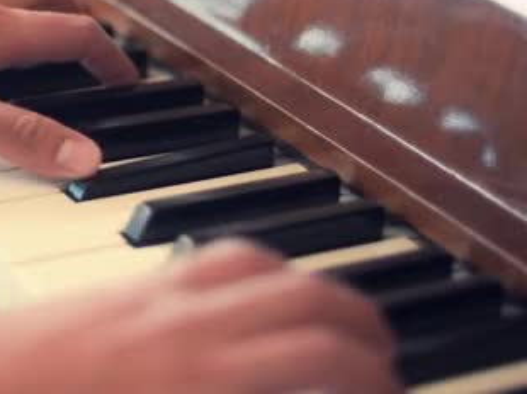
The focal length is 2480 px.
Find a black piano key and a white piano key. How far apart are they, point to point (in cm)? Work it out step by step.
Black piano key: at (228, 206), depth ≈ 83.9 cm
White piano key: at (138, 265), depth ≈ 80.7 cm
Difference across the image ≈ 3.7 cm
Depth difference = 83.9 − 80.7 = 3.2 cm
Total distance = √(difference across the image² + depth difference²) = √(3.7² + 3.2²) = 4.9 cm
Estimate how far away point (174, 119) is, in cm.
90.0
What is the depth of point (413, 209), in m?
0.846
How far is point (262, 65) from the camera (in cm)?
91.8
